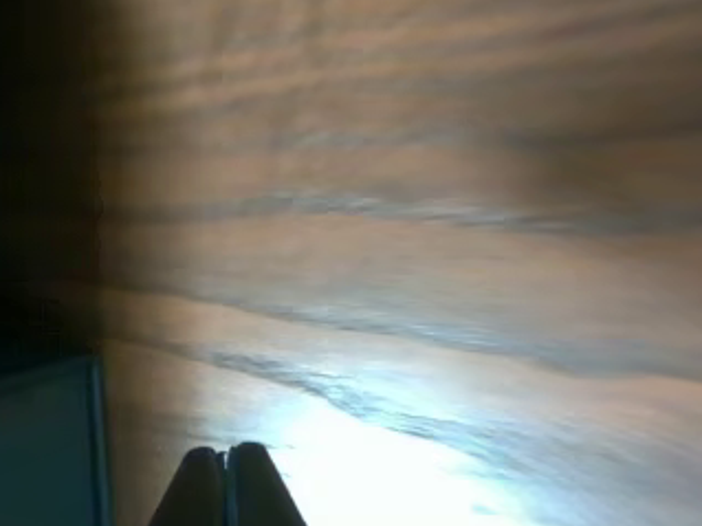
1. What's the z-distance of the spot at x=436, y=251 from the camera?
15.0cm
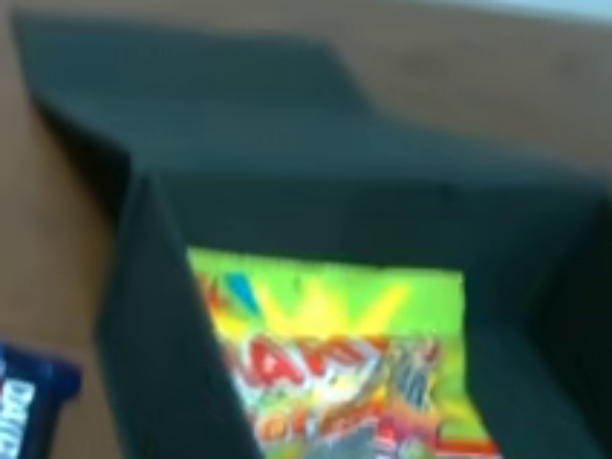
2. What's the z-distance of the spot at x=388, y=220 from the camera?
35.3cm
